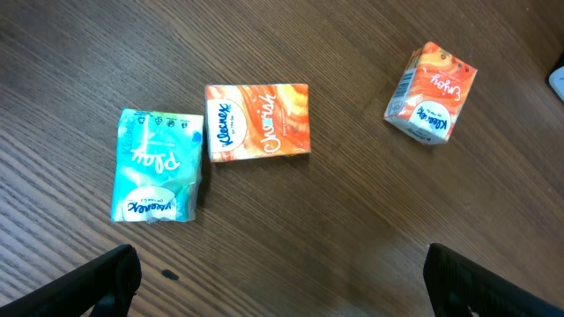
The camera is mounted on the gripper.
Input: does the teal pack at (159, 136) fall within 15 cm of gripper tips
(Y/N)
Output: Y.
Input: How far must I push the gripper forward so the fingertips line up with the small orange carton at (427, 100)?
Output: 16 cm.
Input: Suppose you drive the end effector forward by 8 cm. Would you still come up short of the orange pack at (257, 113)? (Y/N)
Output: Y.
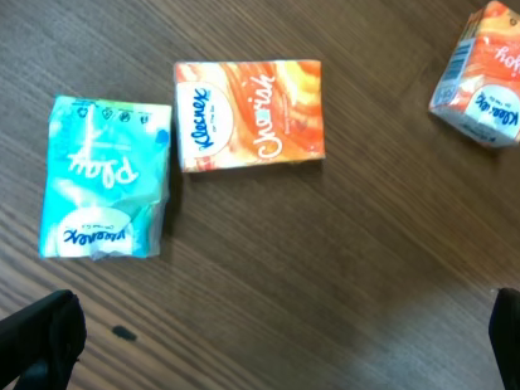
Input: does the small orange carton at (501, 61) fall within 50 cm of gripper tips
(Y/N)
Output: Y.
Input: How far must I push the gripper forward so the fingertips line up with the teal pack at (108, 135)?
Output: 9 cm.
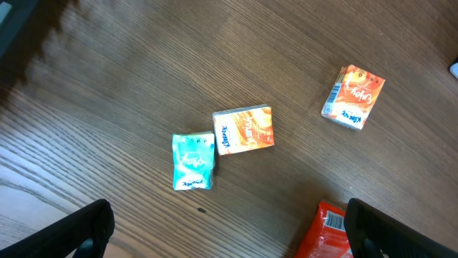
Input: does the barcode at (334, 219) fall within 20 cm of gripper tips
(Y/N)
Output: N.
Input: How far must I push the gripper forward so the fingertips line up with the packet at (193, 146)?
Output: 17 cm.
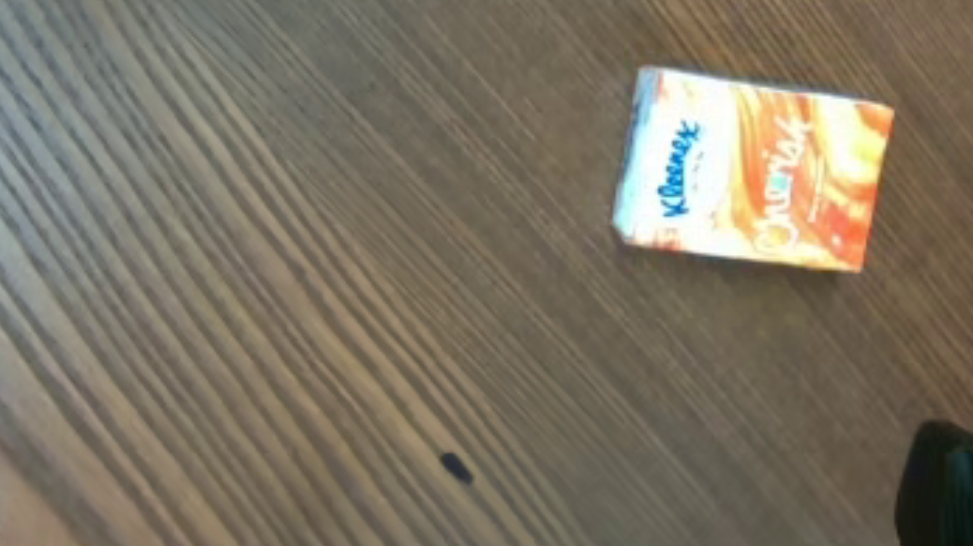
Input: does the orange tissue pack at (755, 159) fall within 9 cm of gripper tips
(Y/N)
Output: N.
